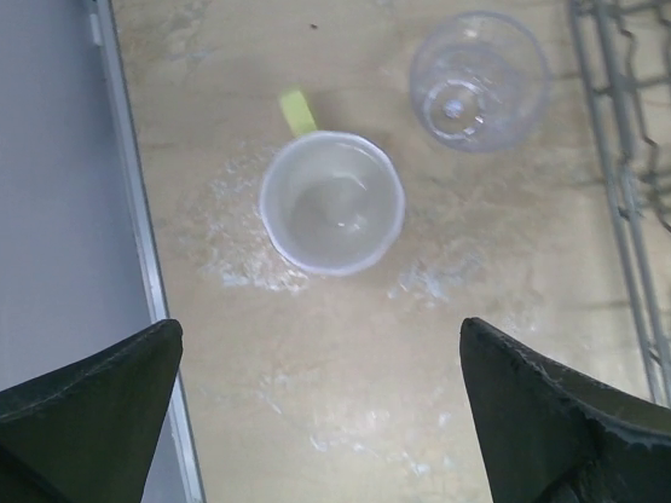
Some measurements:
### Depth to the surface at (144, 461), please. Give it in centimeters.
Depth: 12.1 centimeters.

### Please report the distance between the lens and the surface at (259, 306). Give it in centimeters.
Approximately 39.7 centimeters.

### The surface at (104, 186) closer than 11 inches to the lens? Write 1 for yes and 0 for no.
0

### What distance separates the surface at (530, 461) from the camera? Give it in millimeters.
Looks like 93 millimeters.

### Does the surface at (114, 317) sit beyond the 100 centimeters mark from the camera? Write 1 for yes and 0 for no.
0

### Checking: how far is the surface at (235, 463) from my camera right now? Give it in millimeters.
Somewhere near 413 millimeters.

